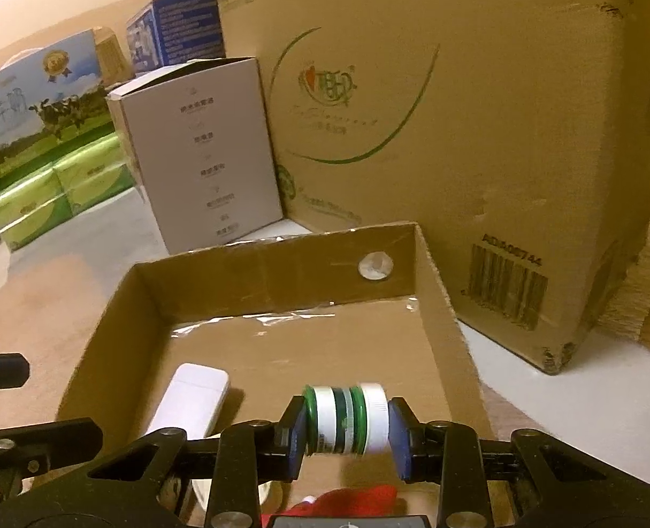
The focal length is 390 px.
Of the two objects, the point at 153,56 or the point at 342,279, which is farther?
the point at 153,56

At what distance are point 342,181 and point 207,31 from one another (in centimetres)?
28.6

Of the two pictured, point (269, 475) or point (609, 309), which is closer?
point (269, 475)

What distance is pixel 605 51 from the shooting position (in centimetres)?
11.9

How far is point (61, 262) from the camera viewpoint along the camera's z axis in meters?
0.445

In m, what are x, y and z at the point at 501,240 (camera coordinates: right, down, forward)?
(0.101, -0.015, 0.216)

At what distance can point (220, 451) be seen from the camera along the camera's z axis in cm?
7.8

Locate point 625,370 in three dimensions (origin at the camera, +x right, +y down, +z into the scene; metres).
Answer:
(0.207, 0.068, 0.212)

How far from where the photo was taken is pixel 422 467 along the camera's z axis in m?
0.088

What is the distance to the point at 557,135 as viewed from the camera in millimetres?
158

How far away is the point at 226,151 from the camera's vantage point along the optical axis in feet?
1.205

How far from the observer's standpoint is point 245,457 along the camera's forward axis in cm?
7.6

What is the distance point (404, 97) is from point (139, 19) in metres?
0.432

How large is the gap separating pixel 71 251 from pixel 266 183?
0.296 m

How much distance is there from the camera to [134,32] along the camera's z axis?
1.565 ft

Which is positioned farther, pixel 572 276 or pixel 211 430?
pixel 211 430

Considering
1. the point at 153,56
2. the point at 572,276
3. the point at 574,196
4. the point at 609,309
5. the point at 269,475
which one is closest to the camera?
the point at 269,475

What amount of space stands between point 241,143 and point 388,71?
7.45 inches

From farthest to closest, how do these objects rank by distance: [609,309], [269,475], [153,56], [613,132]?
[153,56], [609,309], [613,132], [269,475]

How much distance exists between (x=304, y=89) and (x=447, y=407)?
10.19 inches

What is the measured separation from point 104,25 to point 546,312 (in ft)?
6.184

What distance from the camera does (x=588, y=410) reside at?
0.197 meters

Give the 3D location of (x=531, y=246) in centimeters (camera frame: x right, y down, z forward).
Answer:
(11.3, -1.2, 19.9)
